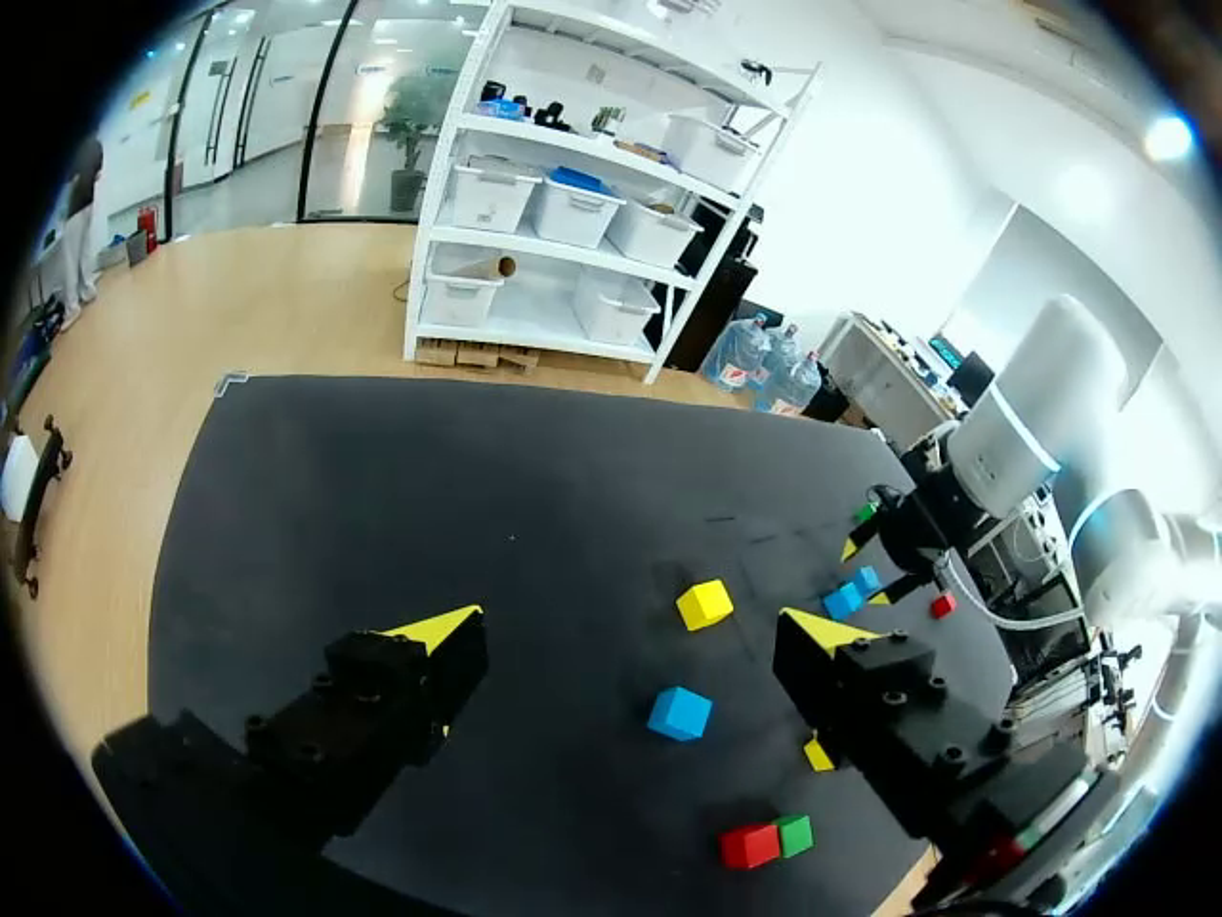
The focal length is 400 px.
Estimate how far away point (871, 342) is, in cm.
261.8
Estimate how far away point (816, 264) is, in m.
2.07
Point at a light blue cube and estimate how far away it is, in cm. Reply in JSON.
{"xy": [867, 581], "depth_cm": 38.1}
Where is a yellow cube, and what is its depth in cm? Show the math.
Location: (707, 602)
Endpoints: (681, 616), (726, 593)
Apparent span = √((726 - 681)² + (616 - 593)²) = 51 px
Physical span ≈ 4.0 cm
Depth = focal length × physical span / apparent span = 400 × 4.0 / 51 = 31.4 cm
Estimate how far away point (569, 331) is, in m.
1.62
